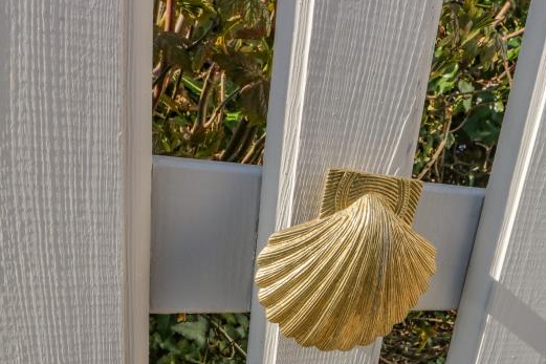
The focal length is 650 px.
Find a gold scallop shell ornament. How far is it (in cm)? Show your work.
Pixel: (347, 264)
Edges: (284, 334), (420, 183)
Span in pixels = sqrt((420 - 284)**2 + (334 - 183)**2) = 203 px
Real span ~ 10.3 cm
Distance from the camera = focal length * real span / span in pixels = 650 * 10.3 / 203 = 33.0 cm
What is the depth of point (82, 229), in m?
0.325
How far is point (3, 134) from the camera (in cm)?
30.2
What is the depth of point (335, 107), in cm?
34.0
